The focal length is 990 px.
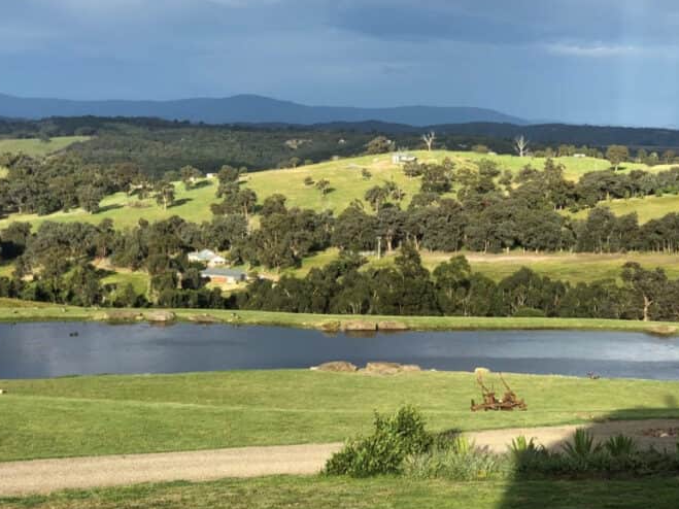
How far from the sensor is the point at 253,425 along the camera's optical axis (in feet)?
92.8

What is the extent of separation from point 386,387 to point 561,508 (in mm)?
24401

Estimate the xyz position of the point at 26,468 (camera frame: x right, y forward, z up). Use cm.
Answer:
(-692, 2214, -473)

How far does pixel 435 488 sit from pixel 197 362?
4761 cm

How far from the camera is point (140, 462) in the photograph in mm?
22675

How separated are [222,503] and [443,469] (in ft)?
15.1

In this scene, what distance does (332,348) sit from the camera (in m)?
69.3

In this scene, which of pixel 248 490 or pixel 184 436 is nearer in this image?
pixel 248 490

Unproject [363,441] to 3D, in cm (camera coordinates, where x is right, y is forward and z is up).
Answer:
(50, 2066, -389)

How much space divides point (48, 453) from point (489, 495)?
1167cm

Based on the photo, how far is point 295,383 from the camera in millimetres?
41704

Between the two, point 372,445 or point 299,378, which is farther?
point 299,378

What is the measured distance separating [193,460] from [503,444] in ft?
24.7

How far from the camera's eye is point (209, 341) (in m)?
73.6

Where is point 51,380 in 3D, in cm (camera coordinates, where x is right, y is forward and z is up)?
(-1252, 4342, -548)

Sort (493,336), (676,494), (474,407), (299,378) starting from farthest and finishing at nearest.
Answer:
1. (493,336)
2. (299,378)
3. (474,407)
4. (676,494)

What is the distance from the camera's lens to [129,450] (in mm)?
24268

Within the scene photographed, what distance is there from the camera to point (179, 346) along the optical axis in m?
71.7

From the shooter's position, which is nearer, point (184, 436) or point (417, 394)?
point (184, 436)

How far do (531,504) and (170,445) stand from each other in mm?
11427

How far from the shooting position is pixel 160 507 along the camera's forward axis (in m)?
17.2

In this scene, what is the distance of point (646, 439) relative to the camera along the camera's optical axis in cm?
2444

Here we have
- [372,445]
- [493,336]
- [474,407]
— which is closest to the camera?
[372,445]
